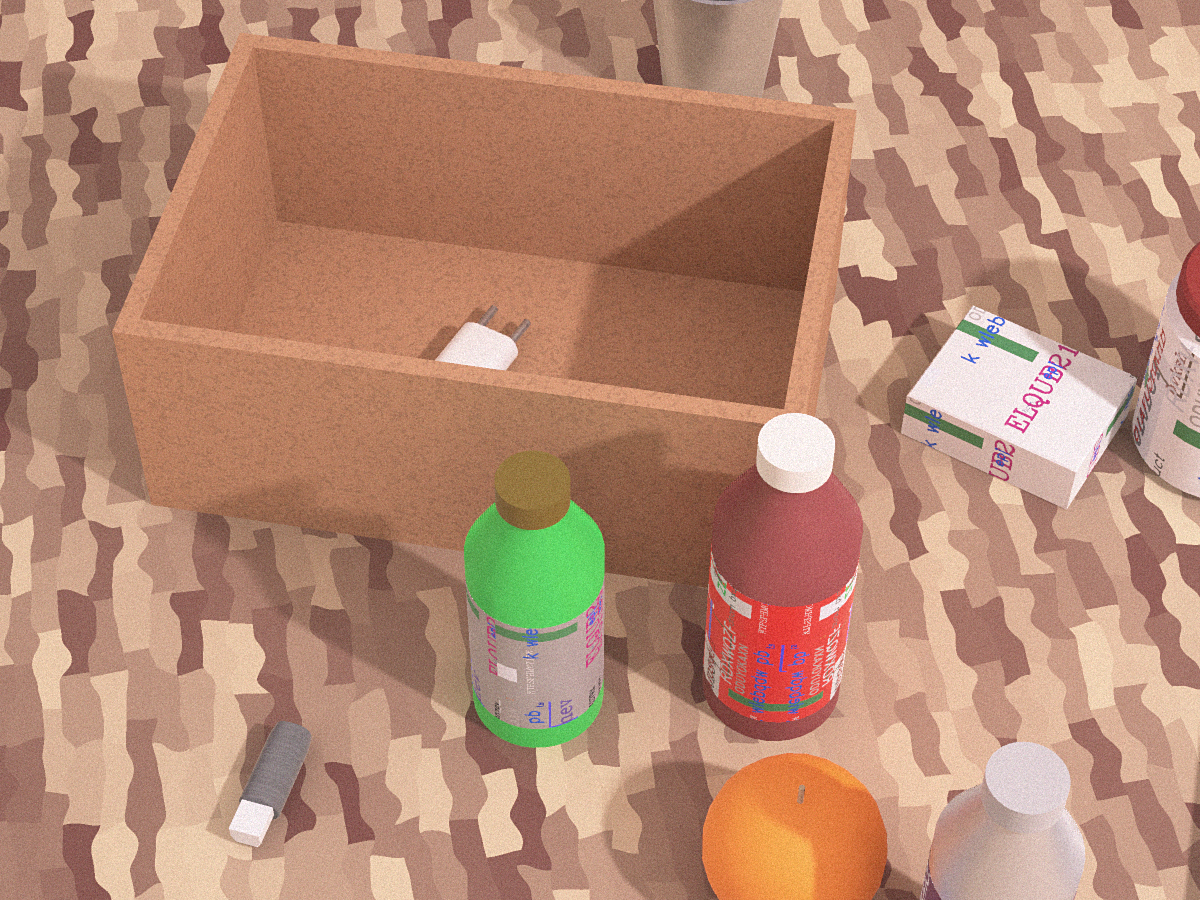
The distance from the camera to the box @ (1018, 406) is 1116 millimetres.
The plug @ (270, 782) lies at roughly 999 millimetres from the camera.
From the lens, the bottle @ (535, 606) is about 949 millimetres away.
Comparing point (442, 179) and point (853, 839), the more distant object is point (442, 179).
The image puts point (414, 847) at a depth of 997 millimetres.
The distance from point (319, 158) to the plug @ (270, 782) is 344 millimetres.
